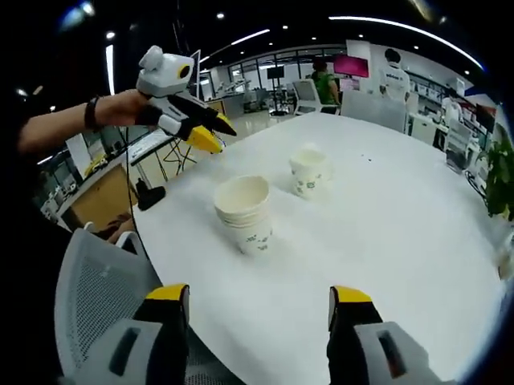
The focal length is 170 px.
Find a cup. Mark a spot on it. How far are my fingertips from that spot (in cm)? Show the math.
Where the fingertips would meet: at (272, 274), depth ≈ 12.8 cm
Cup: at (242, 196), depth ≈ 23.3 cm
Forward = object depth - fingertip depth = 23.3 - 12.8 = 10.5 cm
Right of the fingertips ≈ -3.4 cm
Down from the fingertips ≈ -6.8 cm
Straight-line distance = sqrt(forward^2 + right^2 + down^2) = sqrt(10.5^2 + (-3.4)^2 + (-6.8)^2) = 13.0 cm
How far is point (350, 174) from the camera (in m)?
0.39
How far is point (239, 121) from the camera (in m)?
3.92
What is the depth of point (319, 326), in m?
0.16
